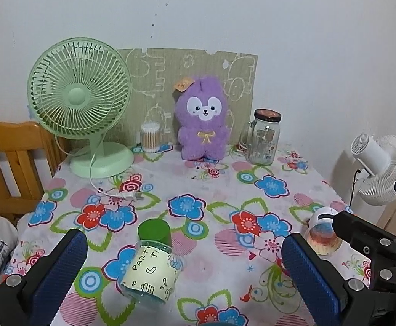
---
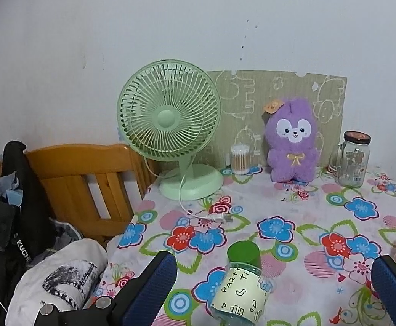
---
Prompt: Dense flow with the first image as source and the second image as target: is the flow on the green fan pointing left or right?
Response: Right

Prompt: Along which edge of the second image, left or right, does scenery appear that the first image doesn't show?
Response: Left

